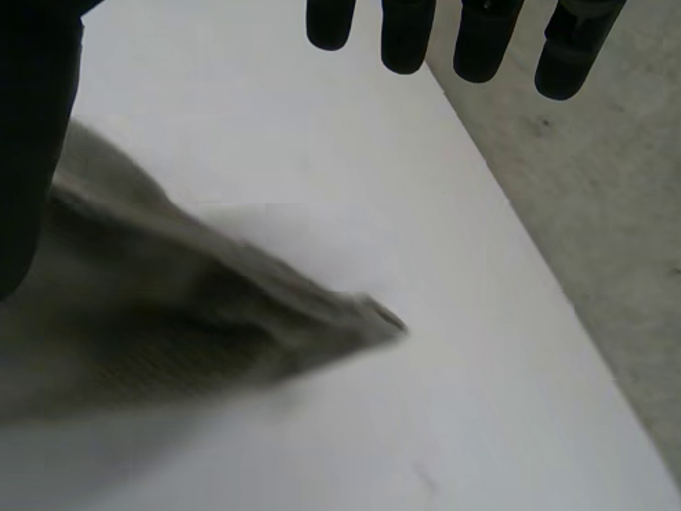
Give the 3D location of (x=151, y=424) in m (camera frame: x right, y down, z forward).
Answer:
(-0.073, 0.066, 0.205)

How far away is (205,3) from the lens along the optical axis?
0.375 meters

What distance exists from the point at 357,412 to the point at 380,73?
36.8cm

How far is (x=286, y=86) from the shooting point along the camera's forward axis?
398 mm

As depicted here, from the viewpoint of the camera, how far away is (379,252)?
1.254ft

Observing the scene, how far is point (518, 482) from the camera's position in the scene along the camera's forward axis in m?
0.369

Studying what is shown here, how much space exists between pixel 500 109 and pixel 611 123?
116 millimetres

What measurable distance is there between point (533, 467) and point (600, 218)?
0.313 meters

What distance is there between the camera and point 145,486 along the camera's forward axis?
0.629 ft

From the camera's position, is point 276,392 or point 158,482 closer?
point 158,482

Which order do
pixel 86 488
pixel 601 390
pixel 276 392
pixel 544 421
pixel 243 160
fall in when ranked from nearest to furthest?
pixel 86 488, pixel 276 392, pixel 243 160, pixel 544 421, pixel 601 390

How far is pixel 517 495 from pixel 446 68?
0.485 metres

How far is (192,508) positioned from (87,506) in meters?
0.040

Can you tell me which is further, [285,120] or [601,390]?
[601,390]

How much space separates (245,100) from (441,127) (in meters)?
0.301

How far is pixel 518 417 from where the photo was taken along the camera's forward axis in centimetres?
41.1

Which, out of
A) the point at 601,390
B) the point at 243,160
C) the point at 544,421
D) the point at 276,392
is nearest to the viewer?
the point at 276,392

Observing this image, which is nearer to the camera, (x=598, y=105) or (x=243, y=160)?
(x=243, y=160)

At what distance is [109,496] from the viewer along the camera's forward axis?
0.182 meters

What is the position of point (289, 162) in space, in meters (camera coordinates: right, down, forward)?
(-0.034, -0.061, 0.356)

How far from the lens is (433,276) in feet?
1.375

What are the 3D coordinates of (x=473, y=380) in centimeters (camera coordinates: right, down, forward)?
(9.3, 8.8, 38.7)

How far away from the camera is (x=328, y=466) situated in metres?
0.257
